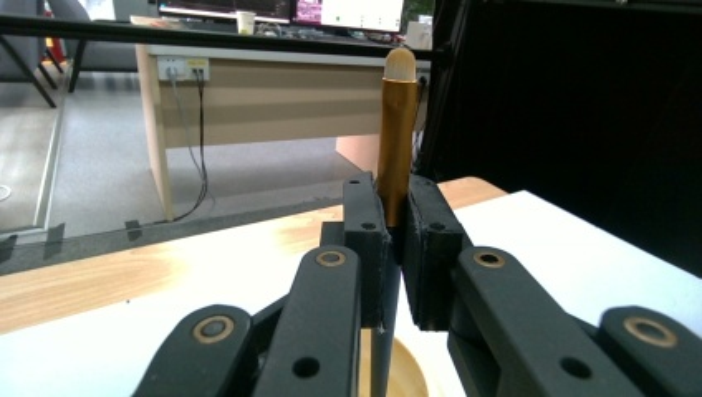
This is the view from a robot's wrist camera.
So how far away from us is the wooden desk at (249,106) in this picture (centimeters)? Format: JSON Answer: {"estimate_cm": 149.5}
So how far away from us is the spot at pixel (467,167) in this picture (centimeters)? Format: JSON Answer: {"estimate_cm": 150.2}
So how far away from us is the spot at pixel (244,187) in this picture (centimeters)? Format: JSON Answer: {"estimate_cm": 187.9}
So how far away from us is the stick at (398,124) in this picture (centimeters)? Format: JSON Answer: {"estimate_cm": 9.1}
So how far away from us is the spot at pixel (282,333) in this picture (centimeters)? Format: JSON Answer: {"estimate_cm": 5.4}
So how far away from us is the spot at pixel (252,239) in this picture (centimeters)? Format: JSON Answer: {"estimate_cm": 42.8}
